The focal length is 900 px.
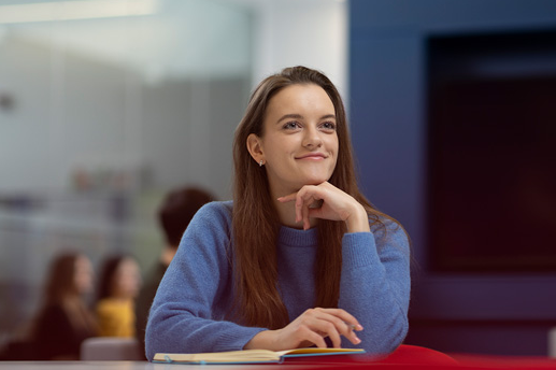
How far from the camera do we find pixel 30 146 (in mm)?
7034

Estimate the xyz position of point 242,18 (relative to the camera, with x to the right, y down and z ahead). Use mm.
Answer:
(-340, -1591, 8594)

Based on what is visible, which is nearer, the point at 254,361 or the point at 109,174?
the point at 254,361

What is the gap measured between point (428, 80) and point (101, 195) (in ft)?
13.3

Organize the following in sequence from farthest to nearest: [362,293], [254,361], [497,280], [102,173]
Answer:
1. [102,173]
2. [497,280]
3. [362,293]
4. [254,361]

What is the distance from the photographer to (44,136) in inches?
279

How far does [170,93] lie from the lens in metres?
7.91

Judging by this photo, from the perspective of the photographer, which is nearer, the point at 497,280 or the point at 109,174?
the point at 497,280

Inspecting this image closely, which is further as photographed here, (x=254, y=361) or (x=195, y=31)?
(x=195, y=31)

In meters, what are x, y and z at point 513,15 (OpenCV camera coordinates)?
(0.98, -0.71, 3.72)

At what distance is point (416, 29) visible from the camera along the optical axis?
3.79 metres

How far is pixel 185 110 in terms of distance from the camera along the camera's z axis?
26.4 ft

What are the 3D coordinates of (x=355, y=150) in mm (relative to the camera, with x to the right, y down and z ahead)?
(327, -148, 3784)

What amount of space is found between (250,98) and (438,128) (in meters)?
1.90

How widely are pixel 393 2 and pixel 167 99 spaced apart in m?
4.34

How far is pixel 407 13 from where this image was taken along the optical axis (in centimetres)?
380

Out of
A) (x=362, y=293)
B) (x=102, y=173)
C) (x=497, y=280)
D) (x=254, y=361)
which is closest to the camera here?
(x=254, y=361)

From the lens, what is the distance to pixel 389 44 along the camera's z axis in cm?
381

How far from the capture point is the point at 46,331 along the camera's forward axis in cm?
514

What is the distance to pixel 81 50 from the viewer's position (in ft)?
24.1

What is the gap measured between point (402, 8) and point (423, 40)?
6.5 inches

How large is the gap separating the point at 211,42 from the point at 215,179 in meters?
1.26

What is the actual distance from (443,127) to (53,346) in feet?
8.35
